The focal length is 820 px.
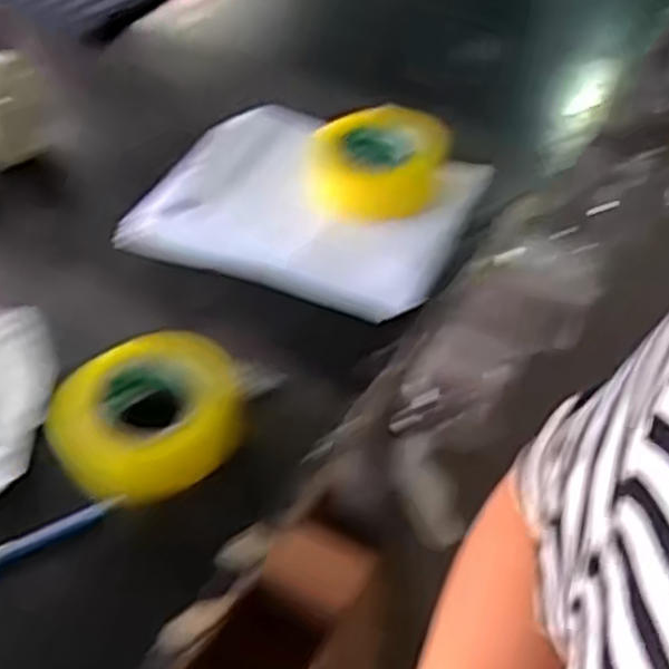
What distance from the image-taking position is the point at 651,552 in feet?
0.72

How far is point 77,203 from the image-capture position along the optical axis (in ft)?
3.12

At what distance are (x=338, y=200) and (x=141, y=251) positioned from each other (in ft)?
0.68

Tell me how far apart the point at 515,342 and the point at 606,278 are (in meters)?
0.22

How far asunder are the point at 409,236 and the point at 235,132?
239mm

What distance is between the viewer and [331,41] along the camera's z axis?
5.059ft

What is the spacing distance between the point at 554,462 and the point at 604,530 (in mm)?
117

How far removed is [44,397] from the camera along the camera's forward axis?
697 millimetres

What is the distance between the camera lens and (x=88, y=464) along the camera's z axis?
626mm

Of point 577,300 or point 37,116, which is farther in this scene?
point 577,300

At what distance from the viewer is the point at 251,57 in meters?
1.44

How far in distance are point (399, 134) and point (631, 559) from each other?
0.72m

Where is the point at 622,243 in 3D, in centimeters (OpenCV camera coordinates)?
(52.7, -16.5, 149.6)

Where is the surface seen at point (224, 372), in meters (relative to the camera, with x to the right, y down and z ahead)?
(-0.090, 0.032, 0.677)

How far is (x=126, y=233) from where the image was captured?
2.790 feet

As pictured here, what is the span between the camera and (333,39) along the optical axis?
5.053 ft

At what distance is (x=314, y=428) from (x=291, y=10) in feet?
3.13

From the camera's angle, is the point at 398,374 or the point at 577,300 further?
the point at 577,300

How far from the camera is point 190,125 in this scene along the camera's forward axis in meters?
1.49

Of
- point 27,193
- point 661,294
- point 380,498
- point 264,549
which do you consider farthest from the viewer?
point 661,294

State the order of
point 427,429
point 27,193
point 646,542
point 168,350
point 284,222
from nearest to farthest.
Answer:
1. point 646,542
2. point 168,350
3. point 284,222
4. point 27,193
5. point 427,429

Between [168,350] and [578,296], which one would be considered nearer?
[168,350]

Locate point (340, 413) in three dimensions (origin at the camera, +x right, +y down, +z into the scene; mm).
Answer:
(6, 67, 689)
